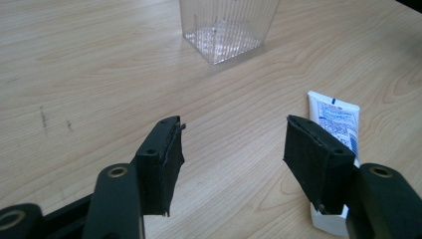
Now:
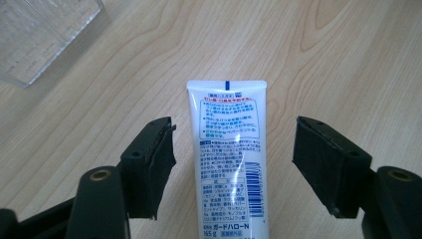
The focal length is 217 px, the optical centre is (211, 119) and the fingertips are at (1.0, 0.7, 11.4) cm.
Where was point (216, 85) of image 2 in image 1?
[326, 99]
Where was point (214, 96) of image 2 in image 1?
[325, 104]
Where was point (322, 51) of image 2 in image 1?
[398, 107]
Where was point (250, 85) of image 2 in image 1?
[348, 106]
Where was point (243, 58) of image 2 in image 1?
[343, 93]
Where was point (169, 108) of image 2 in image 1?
[292, 102]
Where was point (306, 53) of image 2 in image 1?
[386, 104]
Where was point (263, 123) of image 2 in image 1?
[357, 129]
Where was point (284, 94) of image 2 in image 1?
[369, 120]
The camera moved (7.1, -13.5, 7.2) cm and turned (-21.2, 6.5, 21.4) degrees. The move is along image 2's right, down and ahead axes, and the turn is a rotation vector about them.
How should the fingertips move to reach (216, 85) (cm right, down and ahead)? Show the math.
Match in image 1: (326, 99)
Lens distortion: small
Corrected for the turn = (326, 99) rotated by (21.2, -6.5, -21.4) degrees = (278, -26)
Parallax in y = -26 − 85 = -111 px
Pixels from centre = -26 − 119 = -145 px
Depth = (focal length × move down − pixels from centre × move ahead) / parallax = (217 × (-13.5) − (-145) × 7.2) / (-111) = (-2929.5 − (-1044)) / (-111) = -1885.5 / (-111) = 17.0 cm
Right of the camera = (x − centre x) × depth / focal length = (216 − 211) × 17.0 / 217 = 0.4 cm
Down from the camera = (y − centre y) × depth / focal length = (85 − 119) × 17.0 / 217 = -2.7 cm
Offset = (right, down, depth) − fingertips = (0.4, -2.7, 17.0) − (1.0, 0.7, 11.4) = (-0.6, -3.4, 5.6) cm
Is that point where the fingertips would close? no
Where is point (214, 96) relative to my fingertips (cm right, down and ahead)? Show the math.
Match in image 1: (325, 104)
Lens distortion: small
Corrected for the turn = (325, 104) rotated by (21.2, -6.5, -21.4) degrees = (279, -20)
Parallax in y = -20 − 96 = -116 px
Pixels from centre = -20 − 119 = -139 px
Depth = (focal length × move down − pixels from centre × move ahead) / parallax = (217 × (-13.5) − (-139) × 7.2) / (-116) = (-2929.5 − (-1000.8)) / (-116) = -1928.7 / (-116) = 16.6 cm
Right of the camera = (x − centre x) × depth / focal length = (214 − 211) × 16.6 / 217 = 0.2 cm
Down from the camera = (y − centre y) × depth / focal length = (96 − 119) × 16.6 / 217 = -1.8 cm
Offset = (right, down, depth) − fingertips = (0.2, -1.8, 16.6) − (1.0, 0.7, 11.4) = (-0.8, -2.5, 5.2) cm
Is that point where the fingertips would close? no
